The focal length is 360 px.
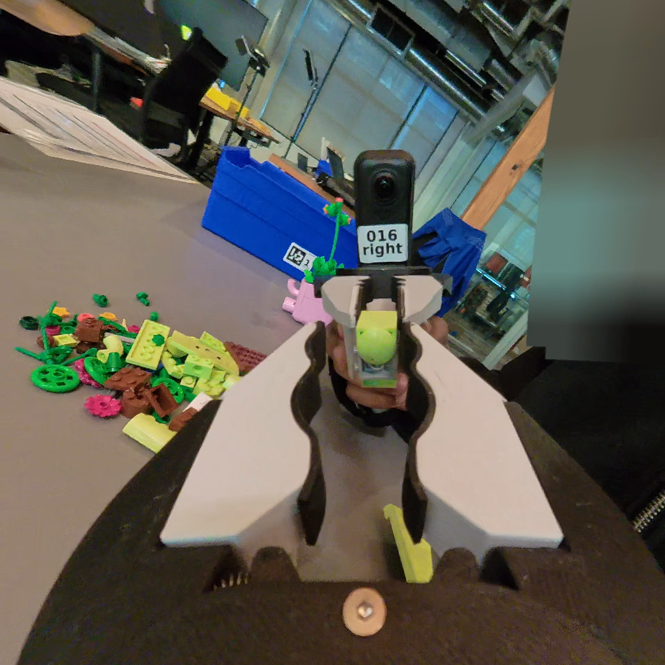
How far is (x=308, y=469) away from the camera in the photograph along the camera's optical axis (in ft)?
0.244

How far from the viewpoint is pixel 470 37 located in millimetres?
4235

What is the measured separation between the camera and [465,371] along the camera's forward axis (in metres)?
0.102

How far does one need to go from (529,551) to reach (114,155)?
68.1 centimetres

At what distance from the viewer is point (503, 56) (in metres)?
4.134

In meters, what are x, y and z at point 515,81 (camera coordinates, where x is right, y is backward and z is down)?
(2.114, -4.212, -2.808)

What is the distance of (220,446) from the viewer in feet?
0.269

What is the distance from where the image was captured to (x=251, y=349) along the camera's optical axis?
0.300 meters

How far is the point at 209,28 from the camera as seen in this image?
4.925m

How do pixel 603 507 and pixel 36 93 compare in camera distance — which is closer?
pixel 603 507

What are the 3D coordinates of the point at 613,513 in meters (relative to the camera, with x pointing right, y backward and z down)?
(0.053, -0.059, 0.034)

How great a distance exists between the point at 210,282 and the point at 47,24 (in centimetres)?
21.6

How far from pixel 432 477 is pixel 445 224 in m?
2.637

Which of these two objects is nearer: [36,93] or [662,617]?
[662,617]

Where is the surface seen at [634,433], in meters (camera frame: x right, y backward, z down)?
(0.181, -0.194, 0.061)

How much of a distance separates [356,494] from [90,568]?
0.199m

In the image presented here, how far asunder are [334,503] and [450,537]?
174 millimetres

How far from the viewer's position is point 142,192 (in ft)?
1.686

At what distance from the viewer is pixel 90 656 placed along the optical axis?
4.9 centimetres
